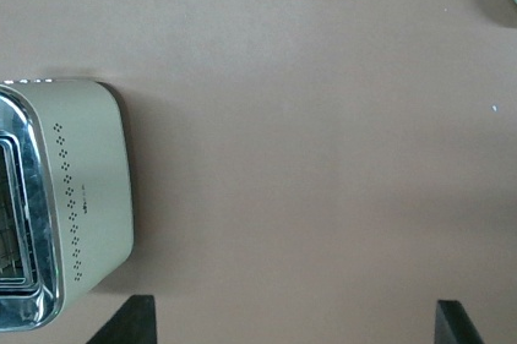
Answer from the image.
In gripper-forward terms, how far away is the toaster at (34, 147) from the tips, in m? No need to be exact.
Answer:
Roughly 0.29 m.
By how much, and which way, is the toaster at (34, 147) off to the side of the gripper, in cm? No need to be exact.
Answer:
27 cm left.
